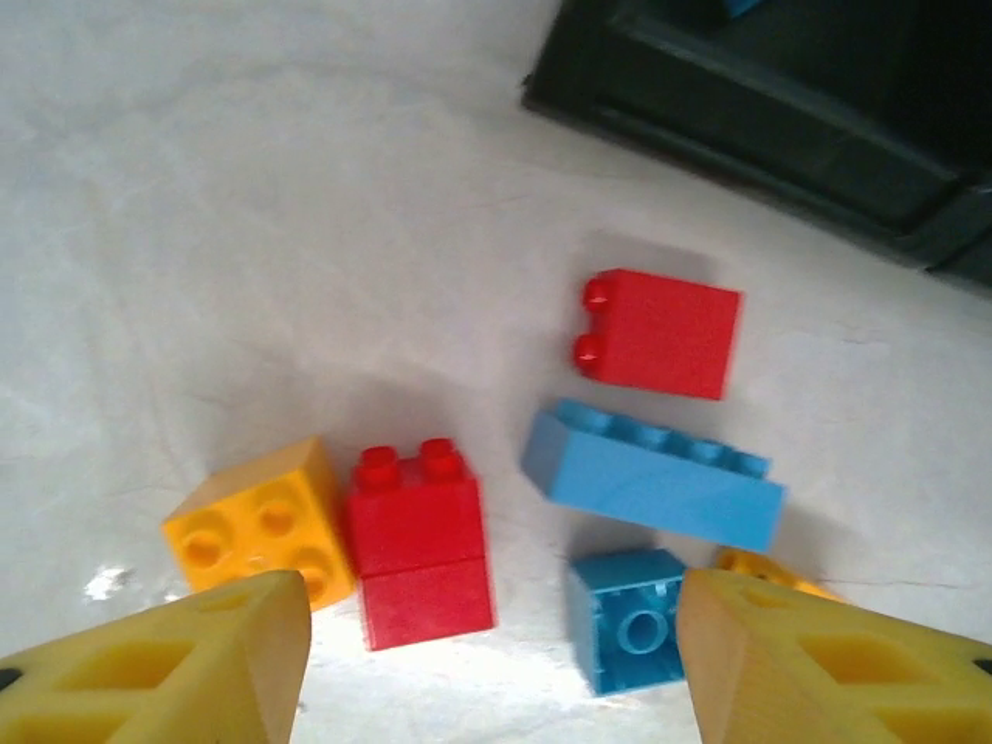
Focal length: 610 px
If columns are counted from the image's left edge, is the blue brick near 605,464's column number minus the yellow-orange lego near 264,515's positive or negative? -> positive
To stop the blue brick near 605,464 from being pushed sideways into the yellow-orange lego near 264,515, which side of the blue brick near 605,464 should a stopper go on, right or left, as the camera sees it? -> left
